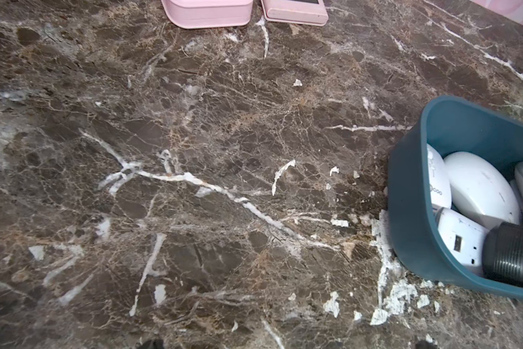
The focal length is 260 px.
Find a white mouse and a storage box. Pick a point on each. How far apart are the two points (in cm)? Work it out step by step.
White mouse: pixel (485, 200), depth: about 25.8 cm
Storage box: pixel (203, 2), depth: about 24.4 cm
Offset in the image plane: about 32.9 cm
Depth offset = 25.8 - 24.4 = 1.4 cm
Distance = sqrt(offset in the image plane^2 + depth offset^2) = sqrt(32.9^2 + 1.4^2) = 32.9 cm
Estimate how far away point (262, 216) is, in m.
0.224
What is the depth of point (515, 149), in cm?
28.9
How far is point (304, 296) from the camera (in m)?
0.212
